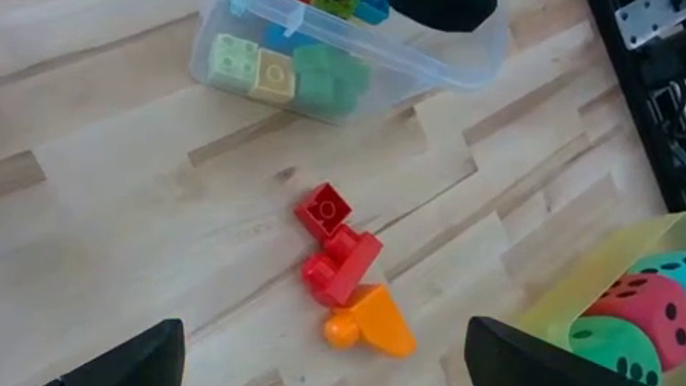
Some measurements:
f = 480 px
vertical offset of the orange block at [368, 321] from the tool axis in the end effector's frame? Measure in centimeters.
down by 12.6 centimeters
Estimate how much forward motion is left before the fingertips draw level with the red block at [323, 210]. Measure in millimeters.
282 millimeters
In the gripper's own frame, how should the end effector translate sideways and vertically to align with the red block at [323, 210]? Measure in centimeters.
right by 1.8 centimeters / down by 4.5 centimeters
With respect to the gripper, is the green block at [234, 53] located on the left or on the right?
left
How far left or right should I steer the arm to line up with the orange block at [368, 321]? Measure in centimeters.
right by 5.4 centimeters
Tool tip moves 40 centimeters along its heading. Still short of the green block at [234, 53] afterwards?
no
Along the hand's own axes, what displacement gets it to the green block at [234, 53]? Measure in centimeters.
left by 5.0 centimeters / up by 7.3 centimeters / forward by 28.9 centimeters
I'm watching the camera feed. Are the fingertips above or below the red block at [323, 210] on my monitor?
below
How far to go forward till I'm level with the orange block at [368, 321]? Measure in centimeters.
24.4 centimeters
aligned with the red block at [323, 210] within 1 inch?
no
